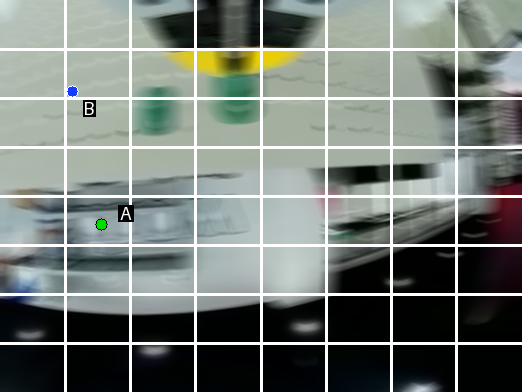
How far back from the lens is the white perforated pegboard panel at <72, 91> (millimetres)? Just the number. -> 147
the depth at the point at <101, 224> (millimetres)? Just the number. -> 1698
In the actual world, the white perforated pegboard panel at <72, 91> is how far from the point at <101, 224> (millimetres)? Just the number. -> 2002
